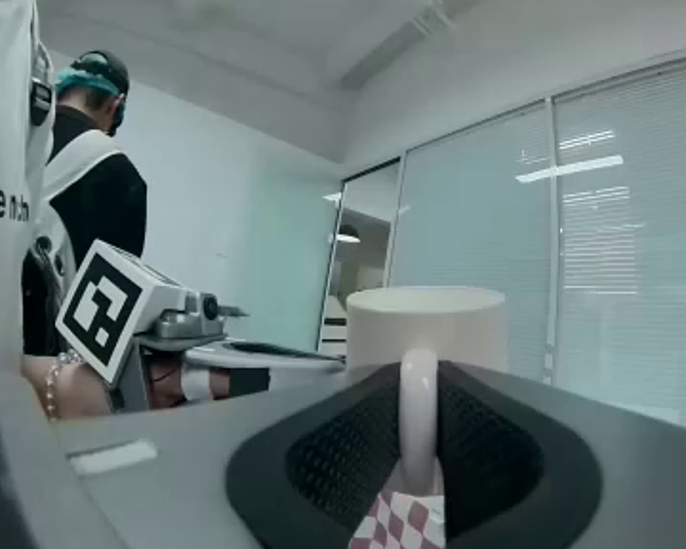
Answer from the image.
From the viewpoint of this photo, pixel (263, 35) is 2.67 m away.
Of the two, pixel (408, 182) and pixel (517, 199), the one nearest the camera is pixel (517, 199).
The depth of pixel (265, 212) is 2.86 m.
